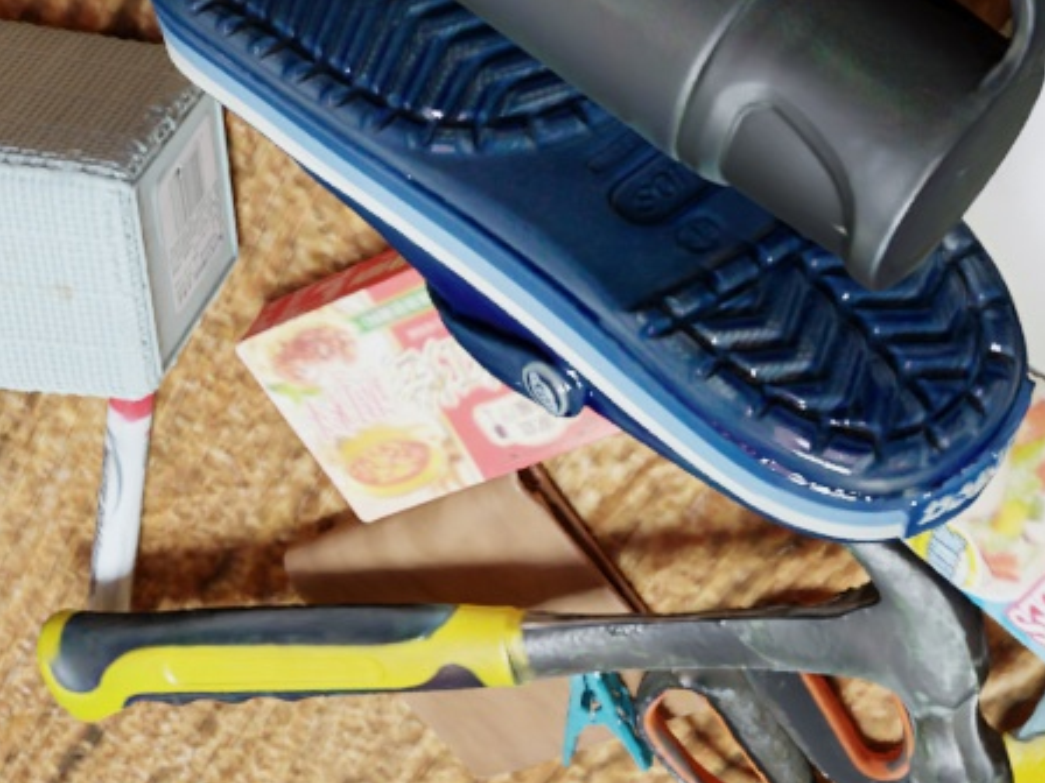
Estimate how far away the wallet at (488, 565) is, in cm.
71.4
